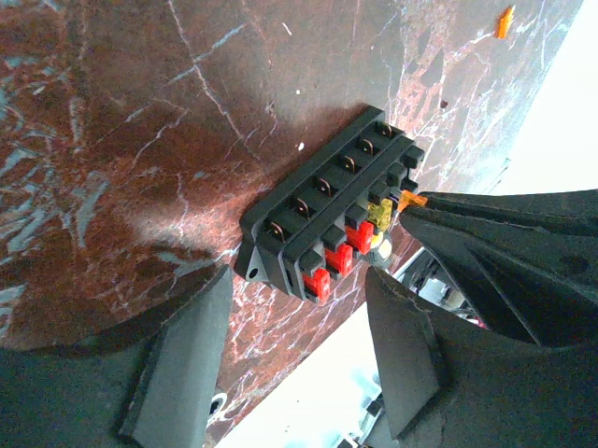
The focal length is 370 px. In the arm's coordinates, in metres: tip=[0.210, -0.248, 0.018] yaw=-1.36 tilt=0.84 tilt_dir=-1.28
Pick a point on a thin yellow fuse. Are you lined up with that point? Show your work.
Thin yellow fuse: pixel (378, 214)
Spot straight below the gripper: (284, 269)
Gap right in the image ≈ 0.049 m
Gap up in the image ≈ 0.004 m
Image right, in the arm's axes = (cos(yaw), sin(yaw)) = (cos(-1.36), sin(-1.36)) = (0.209, -0.978)
Image up, in the arm's axes = (-sin(yaw), cos(yaw)) = (0.978, 0.209)
Move = gap right × image right + gap up × image up = 0.049 × (0.209, -0.978) + 0.004 × (0.978, 0.209) = (0.014, -0.047) m
New position = tip + move = (0.210, -0.248) + (0.014, -0.047) = (0.224, -0.295) m
Length of the move = √(0.014² + (-0.047)²) = 0.049 m
Lined up (within 0.02 m)? 0.049 ≥ 0.02, so no
